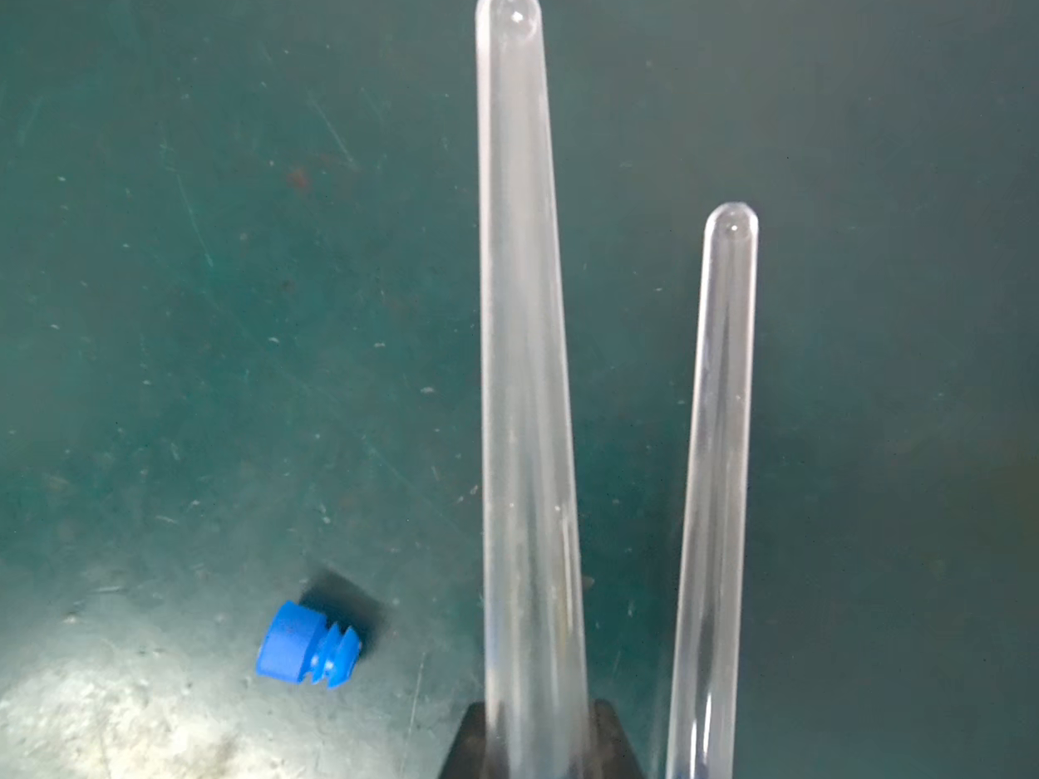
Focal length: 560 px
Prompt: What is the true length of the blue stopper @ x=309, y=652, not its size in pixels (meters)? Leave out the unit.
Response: 0.021

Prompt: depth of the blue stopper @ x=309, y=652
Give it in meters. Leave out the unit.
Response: 0.132

